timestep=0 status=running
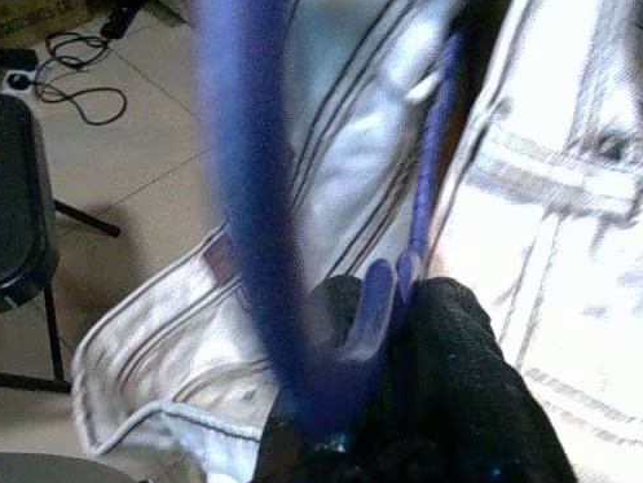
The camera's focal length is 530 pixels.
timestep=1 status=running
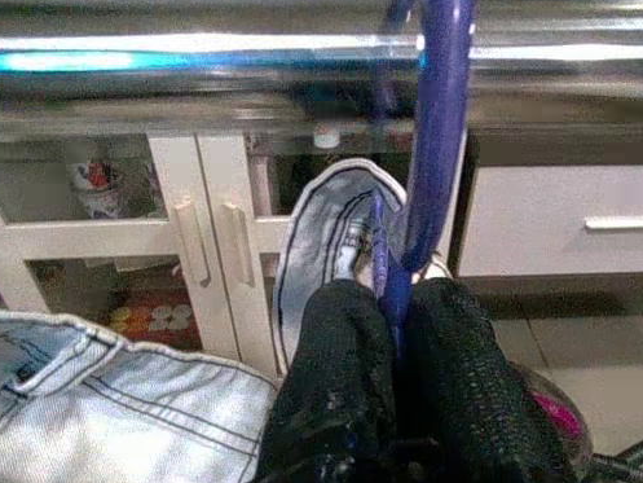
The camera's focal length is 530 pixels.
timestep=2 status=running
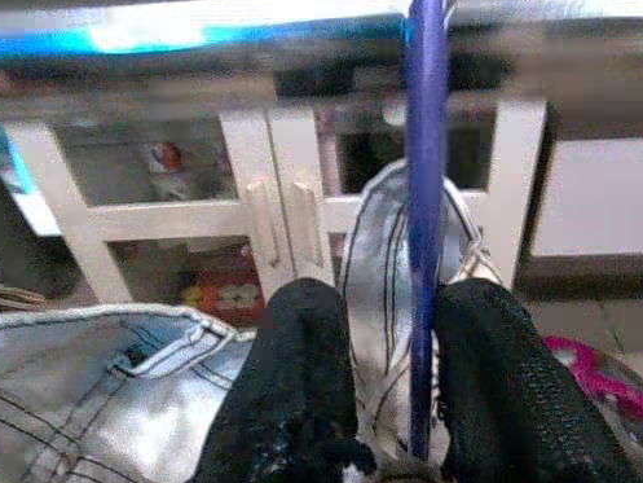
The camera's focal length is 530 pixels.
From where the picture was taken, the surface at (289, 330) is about 7.6 centimeters away.
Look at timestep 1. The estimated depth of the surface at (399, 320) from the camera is 8.1 centimeters.
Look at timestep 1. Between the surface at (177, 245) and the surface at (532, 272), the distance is 51.8 centimeters.
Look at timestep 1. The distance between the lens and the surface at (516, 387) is 6.2 centimeters.
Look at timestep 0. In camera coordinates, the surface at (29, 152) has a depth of 82.3 centimeters.
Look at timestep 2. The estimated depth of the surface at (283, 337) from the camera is 7.5 centimeters.
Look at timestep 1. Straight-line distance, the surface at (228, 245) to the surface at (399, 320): 70.1 centimeters.
